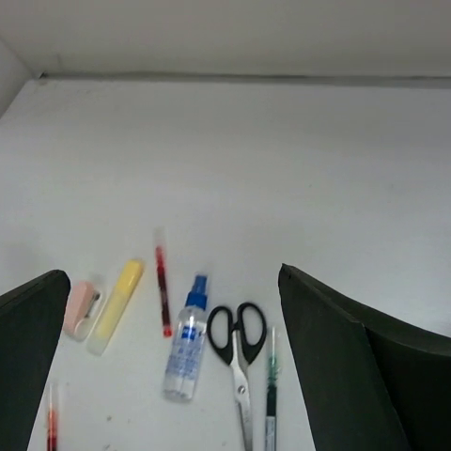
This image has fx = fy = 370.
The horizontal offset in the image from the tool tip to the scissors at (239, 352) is 60 mm right.
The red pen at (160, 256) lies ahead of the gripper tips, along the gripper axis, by 192 mm.
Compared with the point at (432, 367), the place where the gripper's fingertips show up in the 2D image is higher.
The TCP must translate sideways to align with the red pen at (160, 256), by 26 mm left.
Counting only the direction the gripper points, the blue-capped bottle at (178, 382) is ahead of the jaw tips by 36 mm.
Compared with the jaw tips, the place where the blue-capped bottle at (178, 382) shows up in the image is lower.
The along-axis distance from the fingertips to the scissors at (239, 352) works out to 64 mm.
